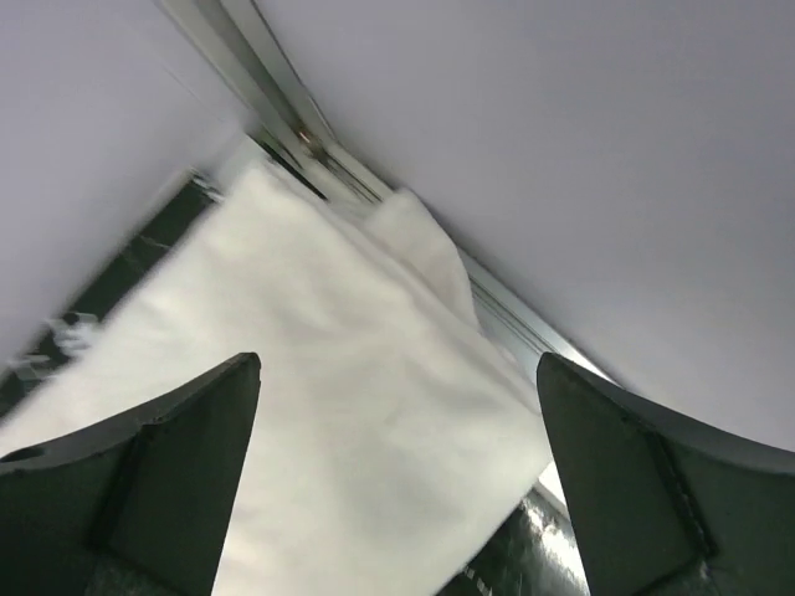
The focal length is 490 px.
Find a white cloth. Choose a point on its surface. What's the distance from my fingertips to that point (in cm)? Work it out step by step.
Where the fingertips would meet: at (396, 366), depth ≈ 14.9 cm
White cloth: at (399, 440), depth ≈ 22.3 cm
Forward = object depth − fingertip depth = 22.3 − 14.9 = 7.4 cm
Right of the fingertips ≈ 0.0 cm
Down from the fingertips ≈ 4.3 cm
Total distance = √(forward² + right² + down²) = √(7.4² + 0.0² + 4.3²) = 8.6 cm
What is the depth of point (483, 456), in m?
0.215
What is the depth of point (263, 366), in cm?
24.1
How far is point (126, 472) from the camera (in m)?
0.078
